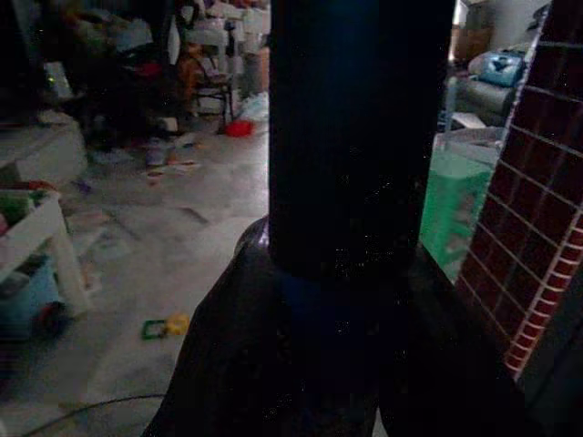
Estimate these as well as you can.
Input: Looking at this photo, is the point at (52, 308) or the point at (526, 386) farther from where the picture was taken?
Output: point at (52, 308)
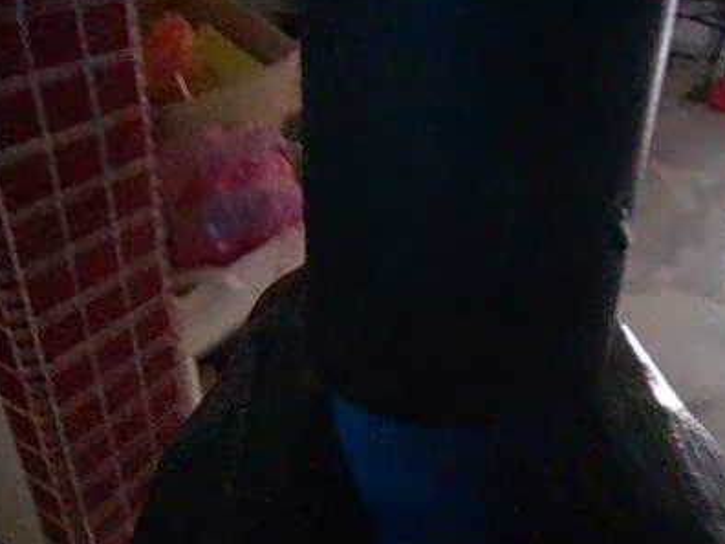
Input: Looking at this photo, is the point at (44, 315) or the point at (475, 519) farther from where the picture was taken?
Output: point at (44, 315)
